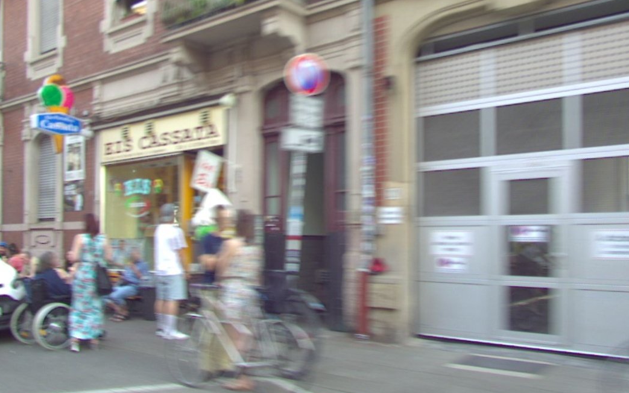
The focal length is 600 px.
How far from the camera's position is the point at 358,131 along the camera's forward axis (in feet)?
26.2

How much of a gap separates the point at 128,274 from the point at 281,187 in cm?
331

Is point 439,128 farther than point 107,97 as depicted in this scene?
No

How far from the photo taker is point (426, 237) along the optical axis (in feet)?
24.9

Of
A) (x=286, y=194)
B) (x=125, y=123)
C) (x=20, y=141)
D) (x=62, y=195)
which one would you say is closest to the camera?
(x=286, y=194)

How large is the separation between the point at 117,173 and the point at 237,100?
389 cm

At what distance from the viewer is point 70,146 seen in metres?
12.6

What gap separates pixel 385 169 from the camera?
7.69m

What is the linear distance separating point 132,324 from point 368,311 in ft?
13.6

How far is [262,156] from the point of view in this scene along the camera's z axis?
9.32m

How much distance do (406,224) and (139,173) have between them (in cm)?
663

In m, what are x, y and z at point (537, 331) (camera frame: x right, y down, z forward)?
(2.85, 1.68, 7.66)

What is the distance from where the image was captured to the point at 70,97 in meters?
11.7

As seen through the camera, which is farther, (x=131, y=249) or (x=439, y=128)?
(x=131, y=249)

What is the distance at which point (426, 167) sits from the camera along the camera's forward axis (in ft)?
25.0

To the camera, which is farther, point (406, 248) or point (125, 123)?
point (125, 123)

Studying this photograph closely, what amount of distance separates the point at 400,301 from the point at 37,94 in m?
8.16

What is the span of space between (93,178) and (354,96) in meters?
6.28

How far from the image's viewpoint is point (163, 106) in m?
10.5

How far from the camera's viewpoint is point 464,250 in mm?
7238

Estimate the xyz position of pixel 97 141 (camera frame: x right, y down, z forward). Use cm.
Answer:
(-425, -104, 1180)

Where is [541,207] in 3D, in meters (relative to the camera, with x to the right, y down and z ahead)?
(2.52, 0.12, 6.69)

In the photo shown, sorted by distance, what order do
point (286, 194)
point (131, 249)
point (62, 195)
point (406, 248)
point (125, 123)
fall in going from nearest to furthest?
point (406, 248)
point (286, 194)
point (131, 249)
point (125, 123)
point (62, 195)
